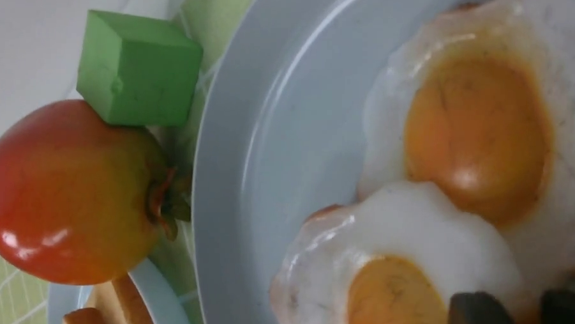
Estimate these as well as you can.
Prompt: the depth at the orange-yolked fried egg @ (x=392, y=314)? Report lengths in m. Answer in JSON.
Response: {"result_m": 0.138}

Prompt: What distance separates the orange-yolked fried egg @ (x=392, y=314) from the surface at (x=566, y=79)? Report lengths in m. Answer in JSON.
Response: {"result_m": 0.065}

Prompt: Range to the surface at (x=520, y=131)? Report lengths in m. Answer in JSON.
Response: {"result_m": 0.121}

Prompt: Tell me the distance from the viewpoint to the surface at (x=566, y=79). Report lengths in m. Answer in JSON.
Response: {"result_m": 0.117}

Prompt: Estimate depth: the surface at (x=253, y=267). Report lengths in m. Answer in JSON.
Response: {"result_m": 0.211}

Prompt: Distance between the surface at (x=253, y=267) and the surface at (x=106, y=117) please
Report lengths in m. Answer in JSON.
Response: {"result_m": 0.081}

